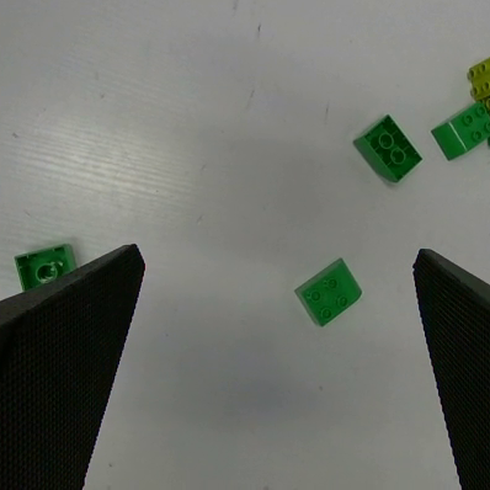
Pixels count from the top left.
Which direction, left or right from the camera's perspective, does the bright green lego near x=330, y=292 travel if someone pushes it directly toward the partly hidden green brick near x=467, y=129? right
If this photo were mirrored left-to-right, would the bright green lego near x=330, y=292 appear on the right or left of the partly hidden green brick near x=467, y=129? right
